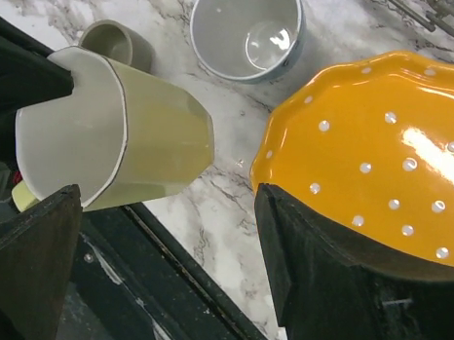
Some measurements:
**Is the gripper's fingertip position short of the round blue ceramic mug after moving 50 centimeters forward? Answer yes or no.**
no

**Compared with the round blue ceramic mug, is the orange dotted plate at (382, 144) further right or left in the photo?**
right

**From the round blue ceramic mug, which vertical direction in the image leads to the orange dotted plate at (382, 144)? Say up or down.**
down

